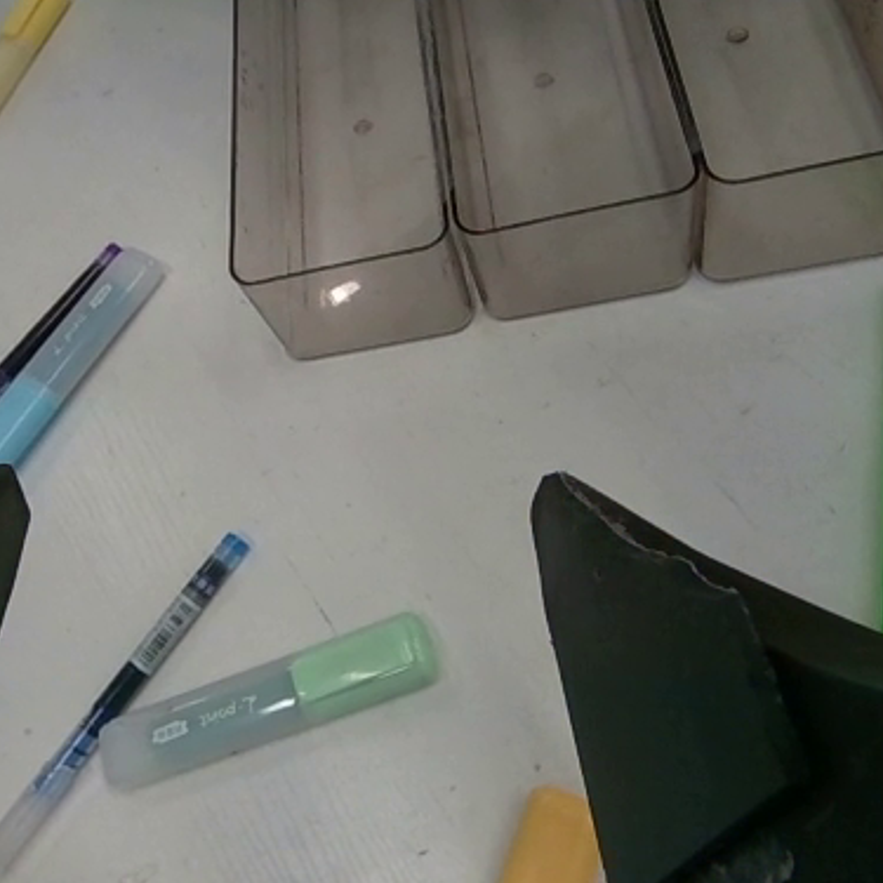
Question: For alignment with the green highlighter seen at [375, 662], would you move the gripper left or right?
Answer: To reach the green highlighter seen at [375, 662], the hand has to go right.

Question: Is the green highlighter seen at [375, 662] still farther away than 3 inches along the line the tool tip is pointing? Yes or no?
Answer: no

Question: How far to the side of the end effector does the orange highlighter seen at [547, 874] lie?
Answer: The lateral move that lines the hand up with the orange highlighter seen at [547, 874] is 70 millimetres to the right.

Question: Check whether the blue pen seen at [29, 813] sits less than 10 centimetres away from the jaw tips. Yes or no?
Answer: no

